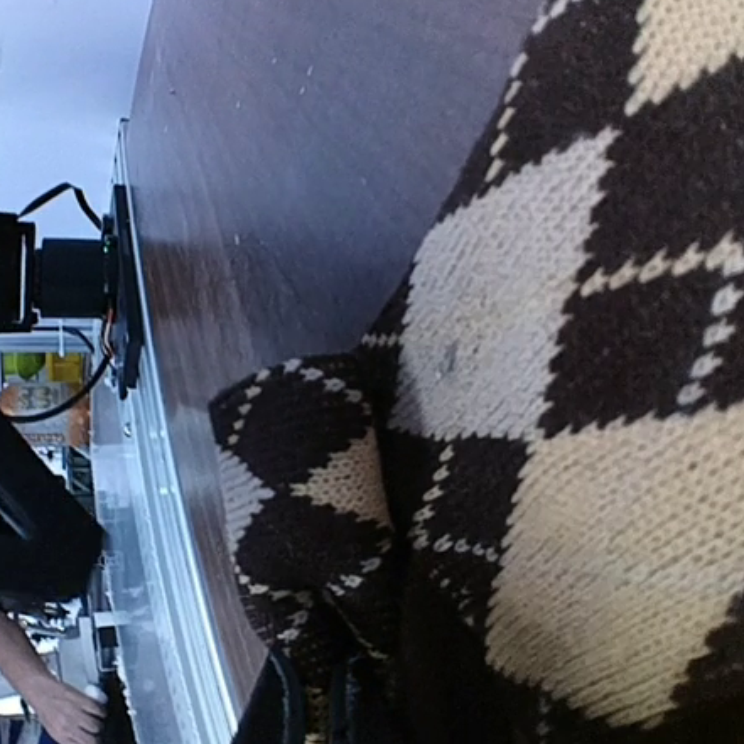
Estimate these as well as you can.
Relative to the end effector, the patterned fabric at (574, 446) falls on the right.
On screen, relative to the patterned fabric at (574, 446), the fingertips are lower.
